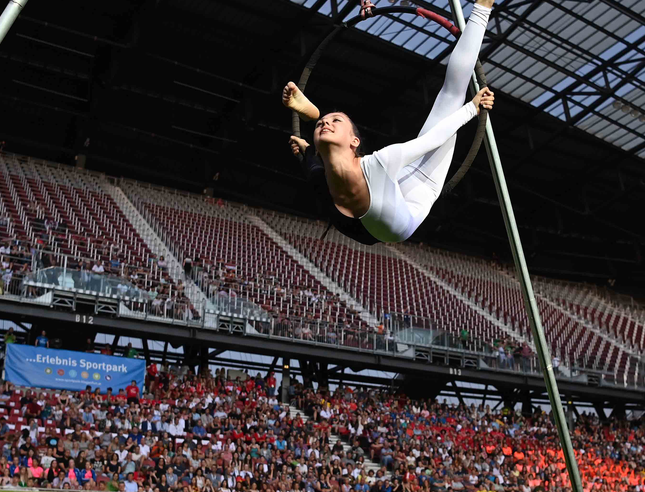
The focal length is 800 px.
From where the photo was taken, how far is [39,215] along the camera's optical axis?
81.2 ft

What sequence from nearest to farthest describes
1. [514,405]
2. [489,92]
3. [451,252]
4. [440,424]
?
1. [489,92]
2. [440,424]
3. [514,405]
4. [451,252]

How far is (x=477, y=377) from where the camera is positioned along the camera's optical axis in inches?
1075

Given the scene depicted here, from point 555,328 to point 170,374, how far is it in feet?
58.2

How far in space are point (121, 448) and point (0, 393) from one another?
10.8 feet

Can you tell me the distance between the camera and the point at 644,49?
28.2 metres

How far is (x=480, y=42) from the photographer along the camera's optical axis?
555 cm

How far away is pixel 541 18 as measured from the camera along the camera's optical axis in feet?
86.6

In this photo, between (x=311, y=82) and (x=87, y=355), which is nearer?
(x=87, y=355)

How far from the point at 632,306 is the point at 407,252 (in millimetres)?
14042

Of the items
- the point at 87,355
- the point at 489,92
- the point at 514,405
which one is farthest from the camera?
the point at 514,405

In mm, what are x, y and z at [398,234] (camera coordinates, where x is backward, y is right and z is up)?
(-4949, 466, 70)

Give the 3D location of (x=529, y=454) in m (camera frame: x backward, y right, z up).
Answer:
(-25.86, 6.71, -6.77)

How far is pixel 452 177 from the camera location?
536 centimetres

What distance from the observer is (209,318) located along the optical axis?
22.8 metres

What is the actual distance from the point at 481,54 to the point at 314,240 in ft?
32.2

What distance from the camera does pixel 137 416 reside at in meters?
19.4

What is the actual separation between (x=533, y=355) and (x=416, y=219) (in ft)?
84.0

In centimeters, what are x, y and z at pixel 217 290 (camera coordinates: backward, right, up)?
(-2395, -318, -134)

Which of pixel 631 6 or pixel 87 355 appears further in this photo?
pixel 631 6

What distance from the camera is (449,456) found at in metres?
24.0

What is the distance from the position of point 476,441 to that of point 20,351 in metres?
14.4

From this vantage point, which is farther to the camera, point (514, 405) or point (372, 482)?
point (514, 405)
